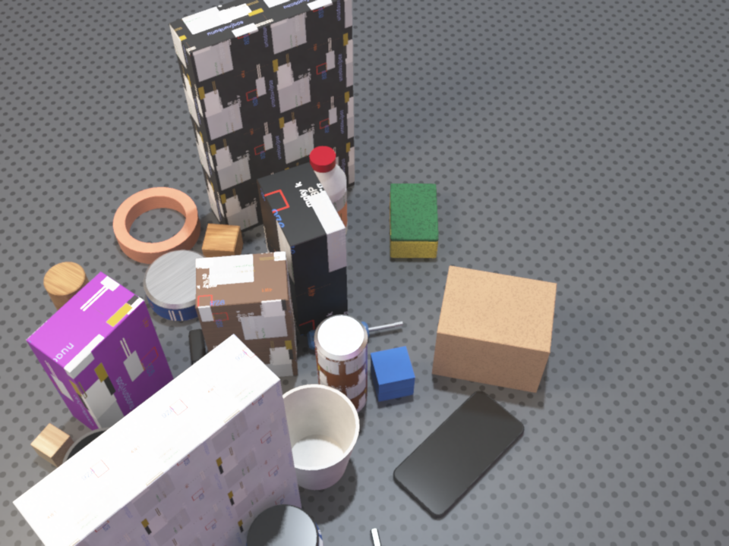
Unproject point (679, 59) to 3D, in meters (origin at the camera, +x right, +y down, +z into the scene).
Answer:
(0.467, -0.317, 1.298)

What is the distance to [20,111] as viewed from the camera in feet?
4.06

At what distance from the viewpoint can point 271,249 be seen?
1005mm

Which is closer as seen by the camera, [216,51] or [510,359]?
[216,51]

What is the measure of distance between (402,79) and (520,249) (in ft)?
1.11

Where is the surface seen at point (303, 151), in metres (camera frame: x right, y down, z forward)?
(-0.074, -0.147, 1.053)

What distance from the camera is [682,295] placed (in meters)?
1.05

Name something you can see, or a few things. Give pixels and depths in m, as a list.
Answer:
- can [173,285]: 1.022 m

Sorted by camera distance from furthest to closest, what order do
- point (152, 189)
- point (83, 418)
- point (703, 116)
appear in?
point (703, 116)
point (152, 189)
point (83, 418)

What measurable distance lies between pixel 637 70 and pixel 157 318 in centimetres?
77.6

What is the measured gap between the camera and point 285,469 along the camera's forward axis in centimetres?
77.2

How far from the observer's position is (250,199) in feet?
3.51

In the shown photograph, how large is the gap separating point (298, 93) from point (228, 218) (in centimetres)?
19.0

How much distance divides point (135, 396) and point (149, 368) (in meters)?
0.04

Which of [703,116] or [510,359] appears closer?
[510,359]

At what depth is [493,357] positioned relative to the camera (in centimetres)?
93.7

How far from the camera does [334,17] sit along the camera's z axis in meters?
0.92

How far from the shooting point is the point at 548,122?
1.22 metres
